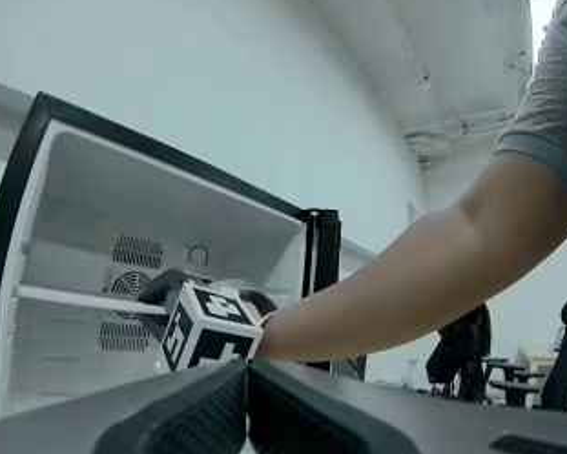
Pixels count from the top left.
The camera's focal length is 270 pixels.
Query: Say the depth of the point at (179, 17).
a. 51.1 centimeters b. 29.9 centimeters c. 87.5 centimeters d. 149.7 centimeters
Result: c
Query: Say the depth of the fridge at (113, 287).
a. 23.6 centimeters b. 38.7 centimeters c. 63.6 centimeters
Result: b
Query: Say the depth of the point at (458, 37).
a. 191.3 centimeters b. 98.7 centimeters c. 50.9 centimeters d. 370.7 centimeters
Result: a
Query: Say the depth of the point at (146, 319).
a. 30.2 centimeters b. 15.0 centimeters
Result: a
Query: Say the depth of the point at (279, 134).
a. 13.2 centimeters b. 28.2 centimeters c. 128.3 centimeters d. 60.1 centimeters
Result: c
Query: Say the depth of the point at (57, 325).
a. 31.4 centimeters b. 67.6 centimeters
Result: a
